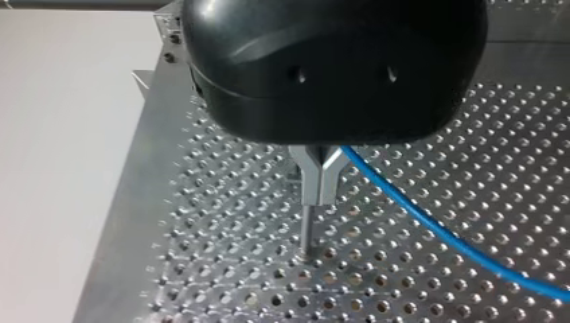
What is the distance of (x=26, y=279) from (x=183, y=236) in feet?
0.459

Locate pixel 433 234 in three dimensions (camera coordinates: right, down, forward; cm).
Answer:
(11.9, 5.0, 33.8)

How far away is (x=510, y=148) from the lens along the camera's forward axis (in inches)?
15.01

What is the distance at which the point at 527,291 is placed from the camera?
0.312 metres

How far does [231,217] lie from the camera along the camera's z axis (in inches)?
13.75

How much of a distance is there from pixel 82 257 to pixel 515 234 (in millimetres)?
365

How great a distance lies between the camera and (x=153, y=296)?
1.036 feet

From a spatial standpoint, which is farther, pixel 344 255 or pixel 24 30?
pixel 24 30

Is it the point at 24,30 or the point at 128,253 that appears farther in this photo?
the point at 24,30

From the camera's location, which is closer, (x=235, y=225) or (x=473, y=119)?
(x=235, y=225)

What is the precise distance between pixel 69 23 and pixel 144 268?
1.246ft

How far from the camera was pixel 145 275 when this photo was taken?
32.5 centimetres

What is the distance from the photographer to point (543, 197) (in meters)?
0.355

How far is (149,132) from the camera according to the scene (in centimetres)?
39.9

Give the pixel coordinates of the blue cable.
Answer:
(430, 225)

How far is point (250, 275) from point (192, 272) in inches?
1.80

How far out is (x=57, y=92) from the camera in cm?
46.6

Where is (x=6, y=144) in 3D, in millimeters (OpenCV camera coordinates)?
(-296, -31, 427)
